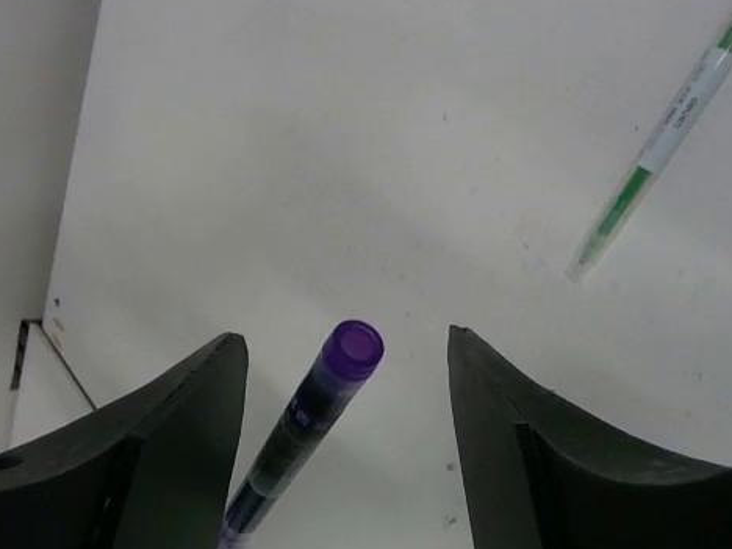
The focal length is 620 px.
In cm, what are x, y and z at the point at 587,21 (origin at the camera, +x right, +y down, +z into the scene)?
(9.4, -10.7, 25.7)

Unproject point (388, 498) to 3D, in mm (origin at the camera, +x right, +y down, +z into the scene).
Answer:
(12, 121, 336)

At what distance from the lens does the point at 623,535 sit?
0.162 feet

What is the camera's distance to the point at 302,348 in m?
0.384

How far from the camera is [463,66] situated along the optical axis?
300 millimetres

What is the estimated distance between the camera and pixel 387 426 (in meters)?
0.337

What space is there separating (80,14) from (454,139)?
0.512 m

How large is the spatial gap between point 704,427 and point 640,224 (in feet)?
0.262

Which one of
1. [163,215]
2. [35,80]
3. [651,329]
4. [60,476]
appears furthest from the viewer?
[35,80]

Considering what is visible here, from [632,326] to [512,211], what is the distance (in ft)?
0.240

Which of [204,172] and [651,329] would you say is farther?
[204,172]

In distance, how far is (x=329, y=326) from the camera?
367 millimetres

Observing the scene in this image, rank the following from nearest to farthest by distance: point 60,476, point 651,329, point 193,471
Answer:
point 60,476
point 193,471
point 651,329

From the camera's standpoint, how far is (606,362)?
0.831 feet

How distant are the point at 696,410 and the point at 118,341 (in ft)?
1.578

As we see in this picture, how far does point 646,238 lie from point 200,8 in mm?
376

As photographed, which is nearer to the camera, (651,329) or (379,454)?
(651,329)

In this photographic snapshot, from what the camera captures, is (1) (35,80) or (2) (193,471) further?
(1) (35,80)

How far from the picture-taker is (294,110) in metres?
0.389

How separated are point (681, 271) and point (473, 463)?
0.508 ft

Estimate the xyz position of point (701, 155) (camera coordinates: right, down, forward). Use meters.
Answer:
(0.125, -0.044, 0.227)

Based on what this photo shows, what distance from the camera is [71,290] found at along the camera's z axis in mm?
636

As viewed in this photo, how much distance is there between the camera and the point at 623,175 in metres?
0.247
